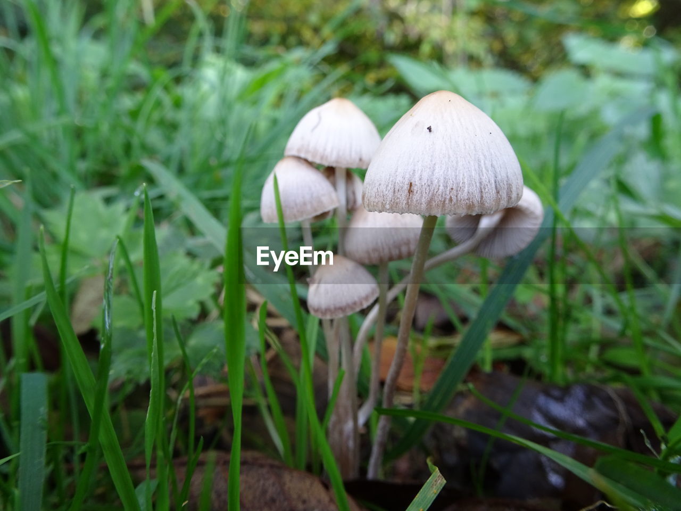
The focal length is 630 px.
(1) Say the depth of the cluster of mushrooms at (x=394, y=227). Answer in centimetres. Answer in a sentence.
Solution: The camera sees the cluster of mushrooms at (x=394, y=227) at a depth of 14.2 cm.
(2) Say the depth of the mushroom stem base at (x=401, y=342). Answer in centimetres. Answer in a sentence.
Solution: The camera sees the mushroom stem base at (x=401, y=342) at a depth of 13.9 cm.
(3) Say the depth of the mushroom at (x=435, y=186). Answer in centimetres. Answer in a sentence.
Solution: The camera sees the mushroom at (x=435, y=186) at a depth of 11.4 cm.
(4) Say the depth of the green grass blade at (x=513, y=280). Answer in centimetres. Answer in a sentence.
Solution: The camera sees the green grass blade at (x=513, y=280) at a depth of 16.0 cm.
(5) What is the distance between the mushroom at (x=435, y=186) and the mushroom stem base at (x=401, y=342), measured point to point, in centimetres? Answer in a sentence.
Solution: As the crow flies, the mushroom at (x=435, y=186) to the mushroom stem base at (x=401, y=342) is 4.1 cm.
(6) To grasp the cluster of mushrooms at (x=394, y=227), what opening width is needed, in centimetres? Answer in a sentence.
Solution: Side to side, the width of the cluster of mushrooms at (x=394, y=227) is about 5.8 cm.
